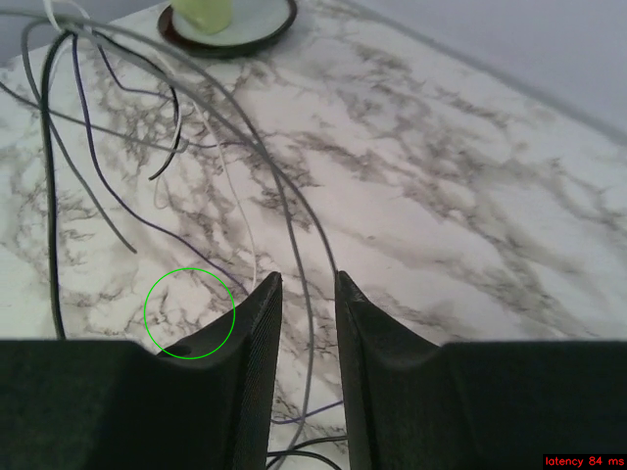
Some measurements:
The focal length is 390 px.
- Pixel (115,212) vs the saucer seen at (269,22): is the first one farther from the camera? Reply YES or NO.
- NO
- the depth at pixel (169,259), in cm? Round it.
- 34 cm
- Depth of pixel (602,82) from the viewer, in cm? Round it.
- 42 cm
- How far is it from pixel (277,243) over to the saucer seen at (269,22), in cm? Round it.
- 36 cm
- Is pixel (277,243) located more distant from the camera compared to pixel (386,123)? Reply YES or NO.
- NO
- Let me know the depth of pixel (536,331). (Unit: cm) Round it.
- 29 cm
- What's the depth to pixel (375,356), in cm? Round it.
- 7 cm
